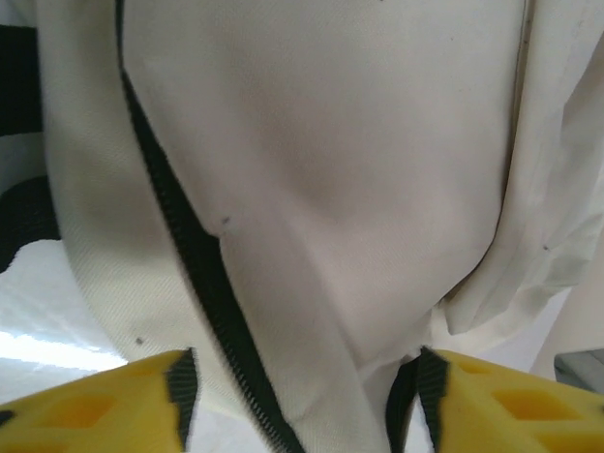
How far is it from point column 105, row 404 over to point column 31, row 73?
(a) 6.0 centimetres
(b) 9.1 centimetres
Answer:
b
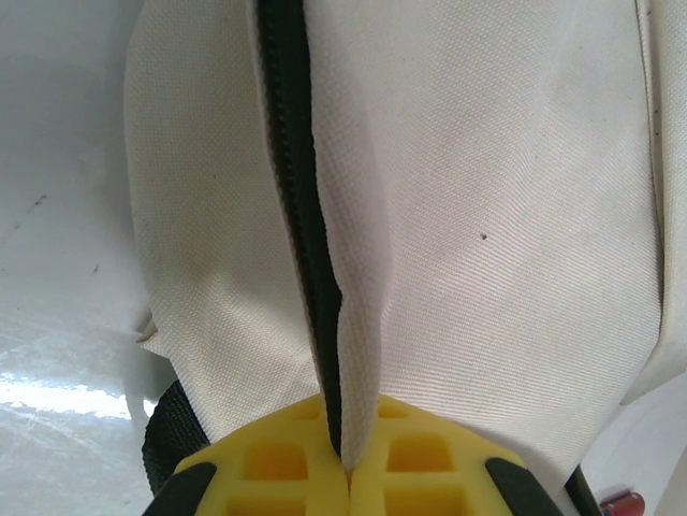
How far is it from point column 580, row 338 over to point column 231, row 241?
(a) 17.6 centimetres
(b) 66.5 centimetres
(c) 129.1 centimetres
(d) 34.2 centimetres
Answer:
a
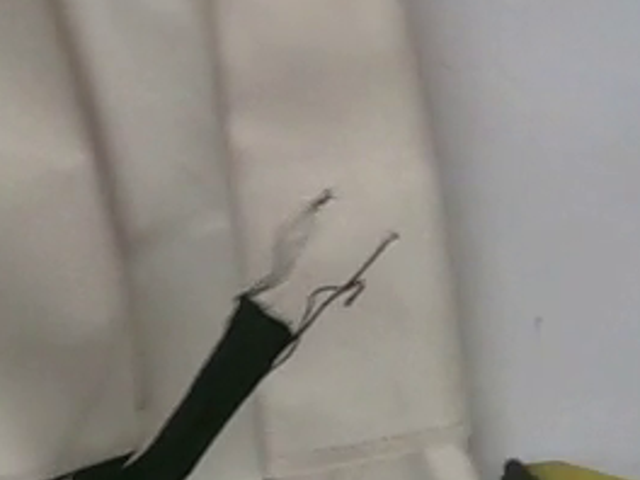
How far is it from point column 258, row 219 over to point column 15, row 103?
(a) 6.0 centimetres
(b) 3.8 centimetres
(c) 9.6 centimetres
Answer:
a
